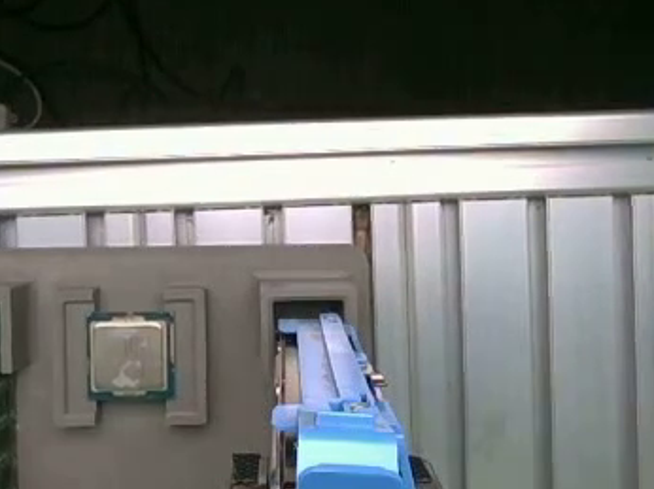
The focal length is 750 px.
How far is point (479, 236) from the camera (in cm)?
33.9
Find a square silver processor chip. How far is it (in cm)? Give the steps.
Location: (131, 357)
Edge pixels: (87, 354), (172, 354)
Size in the image = 172 - 87 = 85 px
Actual size ≈ 3.6 cm
Depth = focal length · actual size / size in the image = 750 · 3.6 / 85 = 31.8 cm
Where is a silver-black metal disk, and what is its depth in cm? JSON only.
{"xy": [288, 378], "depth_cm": 19.7}
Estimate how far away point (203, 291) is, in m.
0.321
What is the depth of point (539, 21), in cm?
116.8
